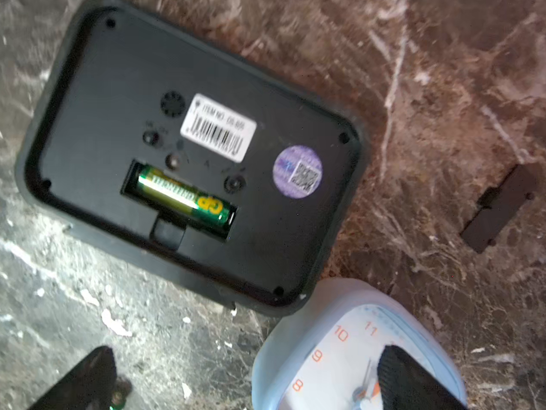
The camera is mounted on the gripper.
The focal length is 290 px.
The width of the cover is 2 cm.
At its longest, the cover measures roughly 6 cm.
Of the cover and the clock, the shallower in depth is the clock.
